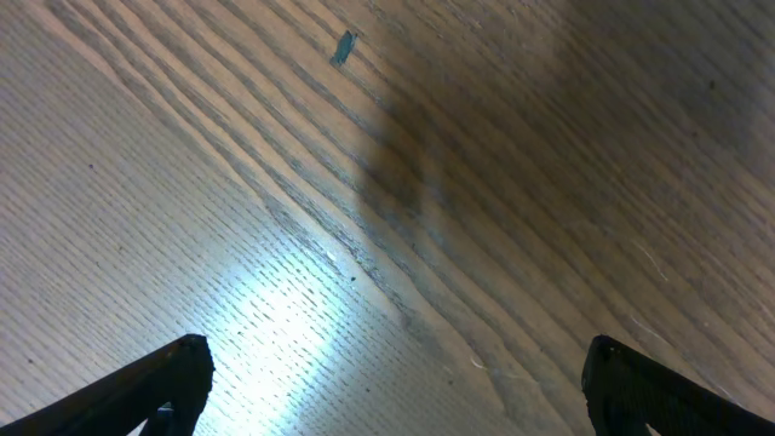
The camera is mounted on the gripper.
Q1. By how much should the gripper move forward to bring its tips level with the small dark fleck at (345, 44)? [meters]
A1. 0.108 meters

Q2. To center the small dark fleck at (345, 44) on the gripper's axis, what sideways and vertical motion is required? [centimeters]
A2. left by 1.8 centimeters, up by 6.6 centimeters

